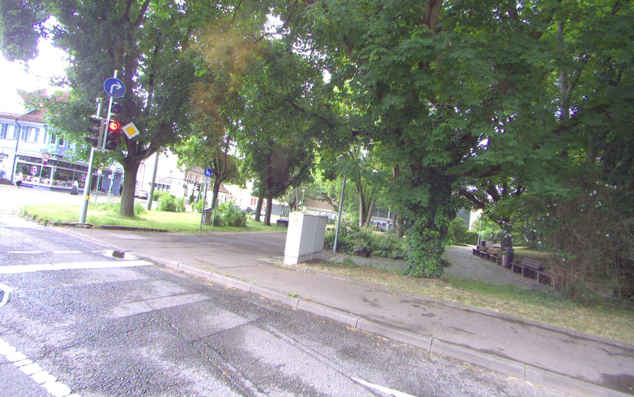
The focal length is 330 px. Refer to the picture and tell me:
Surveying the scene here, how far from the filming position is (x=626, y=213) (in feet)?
23.1

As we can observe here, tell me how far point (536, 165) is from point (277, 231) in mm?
18839

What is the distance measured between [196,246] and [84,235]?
2.94 metres

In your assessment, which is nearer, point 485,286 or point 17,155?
point 485,286

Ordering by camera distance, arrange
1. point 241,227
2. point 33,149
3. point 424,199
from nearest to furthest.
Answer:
point 424,199 < point 241,227 < point 33,149

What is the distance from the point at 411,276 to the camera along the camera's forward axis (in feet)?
27.8

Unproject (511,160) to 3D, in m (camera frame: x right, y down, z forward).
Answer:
(3.36, -0.78, 5.66)

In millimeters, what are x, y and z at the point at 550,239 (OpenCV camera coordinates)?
(4810, 635, 6744)

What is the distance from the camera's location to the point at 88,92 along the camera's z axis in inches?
607

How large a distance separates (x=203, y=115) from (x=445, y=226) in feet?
30.2

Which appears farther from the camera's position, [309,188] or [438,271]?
[309,188]

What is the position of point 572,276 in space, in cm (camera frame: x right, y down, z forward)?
(617, 160, 793)

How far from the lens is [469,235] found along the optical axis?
52.7 metres

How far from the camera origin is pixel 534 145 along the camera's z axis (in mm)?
6571

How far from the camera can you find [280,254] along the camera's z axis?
36.7 ft

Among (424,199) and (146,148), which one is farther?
(146,148)

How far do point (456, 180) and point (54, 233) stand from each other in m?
10.9

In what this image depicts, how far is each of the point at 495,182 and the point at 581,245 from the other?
2347 millimetres

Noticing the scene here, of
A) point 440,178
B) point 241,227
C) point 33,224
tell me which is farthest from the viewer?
point 241,227

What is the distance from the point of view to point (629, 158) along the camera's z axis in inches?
349

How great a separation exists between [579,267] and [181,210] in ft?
104

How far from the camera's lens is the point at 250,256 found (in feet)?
31.8

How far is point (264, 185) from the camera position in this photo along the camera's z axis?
90.0 ft
